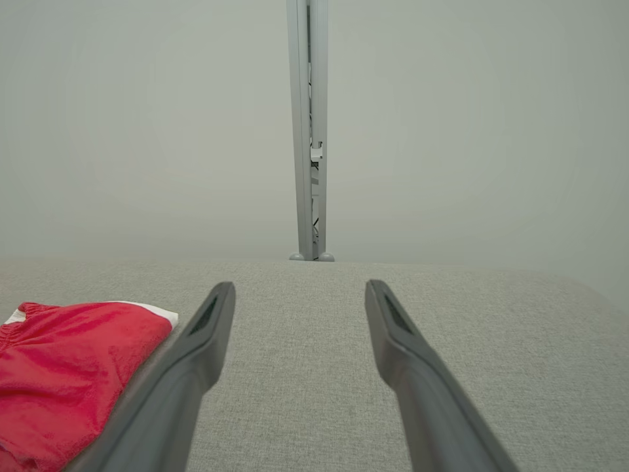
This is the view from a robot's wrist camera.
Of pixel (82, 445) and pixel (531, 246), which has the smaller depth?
pixel (82, 445)
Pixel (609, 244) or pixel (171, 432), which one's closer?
pixel (171, 432)
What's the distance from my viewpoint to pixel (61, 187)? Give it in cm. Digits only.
79.0
